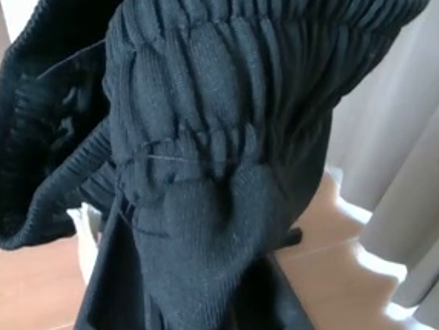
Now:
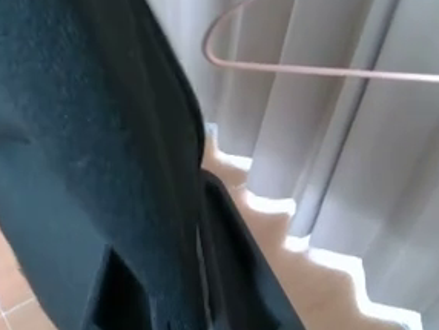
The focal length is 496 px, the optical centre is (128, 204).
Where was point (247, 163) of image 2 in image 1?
[366, 217]
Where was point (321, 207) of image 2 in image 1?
[436, 283]
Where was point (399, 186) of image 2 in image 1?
out of view
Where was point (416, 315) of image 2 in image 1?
out of view
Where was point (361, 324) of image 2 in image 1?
out of view
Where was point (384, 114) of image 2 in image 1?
out of view
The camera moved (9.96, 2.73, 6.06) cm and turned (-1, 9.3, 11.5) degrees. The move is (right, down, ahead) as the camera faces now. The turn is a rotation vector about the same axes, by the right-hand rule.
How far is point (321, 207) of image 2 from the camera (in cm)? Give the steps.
Match in image 1: (436, 283)
Lens distortion: too large to triangulate
Estimated depth ≈ 121.8 cm
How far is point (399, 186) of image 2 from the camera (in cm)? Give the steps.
Match in image 1: out of view, so can't triangulate
Estimated depth ≈ 105.5 cm
